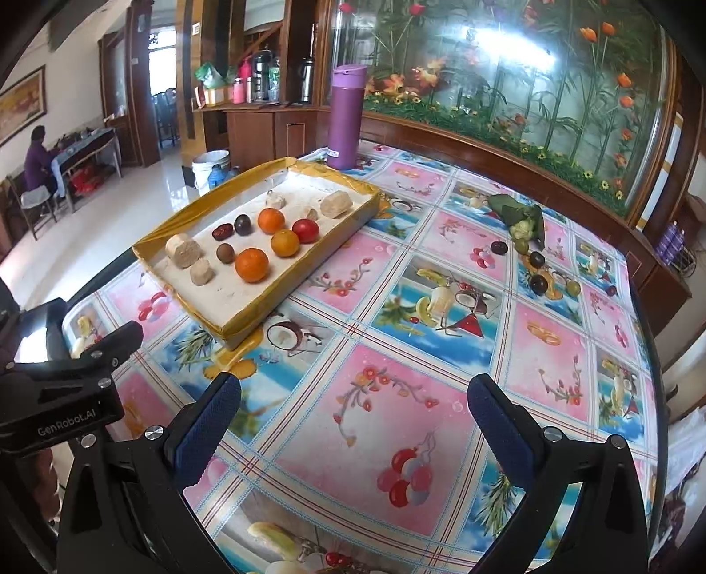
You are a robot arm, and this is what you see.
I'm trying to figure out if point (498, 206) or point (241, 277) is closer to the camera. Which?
point (241, 277)
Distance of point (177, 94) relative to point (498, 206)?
246.4 centimetres
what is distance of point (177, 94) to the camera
147.7 centimetres
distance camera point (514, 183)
106.5 centimetres
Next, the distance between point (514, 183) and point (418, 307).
116.9 centimetres
